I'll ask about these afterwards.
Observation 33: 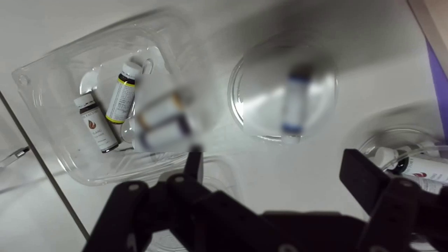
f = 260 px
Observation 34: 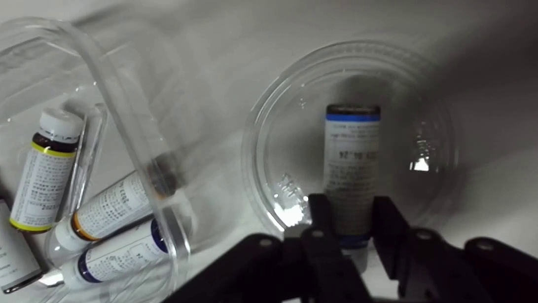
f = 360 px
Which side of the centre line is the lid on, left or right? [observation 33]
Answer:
left
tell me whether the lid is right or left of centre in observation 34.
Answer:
left
